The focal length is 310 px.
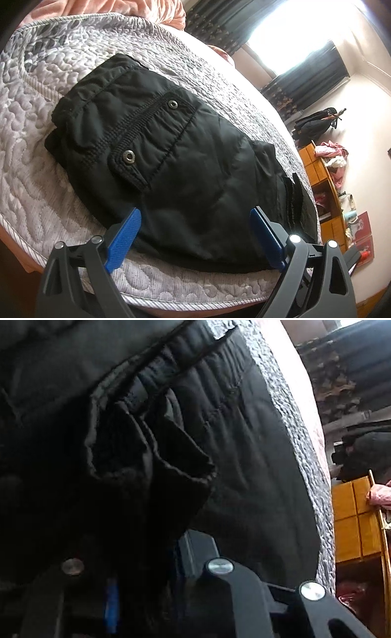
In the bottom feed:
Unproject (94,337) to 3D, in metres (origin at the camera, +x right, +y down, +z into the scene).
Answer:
(-0.045, -0.064, 0.123)

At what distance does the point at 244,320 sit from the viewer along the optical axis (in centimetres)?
49.6

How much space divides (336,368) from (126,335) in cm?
349.9

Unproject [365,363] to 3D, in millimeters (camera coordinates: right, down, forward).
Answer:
(1984, -1199, 2895)

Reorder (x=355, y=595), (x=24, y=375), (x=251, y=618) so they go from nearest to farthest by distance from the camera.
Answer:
(x=251, y=618), (x=24, y=375), (x=355, y=595)

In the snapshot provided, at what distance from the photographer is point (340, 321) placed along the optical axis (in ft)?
9.087

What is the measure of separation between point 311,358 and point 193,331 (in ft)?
10.890

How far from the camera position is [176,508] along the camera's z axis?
86mm

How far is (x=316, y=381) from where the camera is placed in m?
3.193

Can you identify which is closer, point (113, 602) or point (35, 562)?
point (113, 602)

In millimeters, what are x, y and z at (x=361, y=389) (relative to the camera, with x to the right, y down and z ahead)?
(2016, -956, 3112)

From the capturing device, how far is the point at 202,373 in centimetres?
17.0

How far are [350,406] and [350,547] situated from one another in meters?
2.018

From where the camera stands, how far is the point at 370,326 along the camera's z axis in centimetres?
259.3

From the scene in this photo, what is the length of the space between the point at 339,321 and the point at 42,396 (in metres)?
3.558

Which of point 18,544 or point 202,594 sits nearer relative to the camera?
point 202,594

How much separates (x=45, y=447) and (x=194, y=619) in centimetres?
8.0

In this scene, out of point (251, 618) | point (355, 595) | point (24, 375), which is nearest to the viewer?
point (251, 618)

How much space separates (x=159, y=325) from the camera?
0.165 meters

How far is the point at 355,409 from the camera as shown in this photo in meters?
3.287

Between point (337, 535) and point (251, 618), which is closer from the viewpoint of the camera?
point (251, 618)

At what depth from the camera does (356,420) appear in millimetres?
3234

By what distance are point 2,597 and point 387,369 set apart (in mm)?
3849
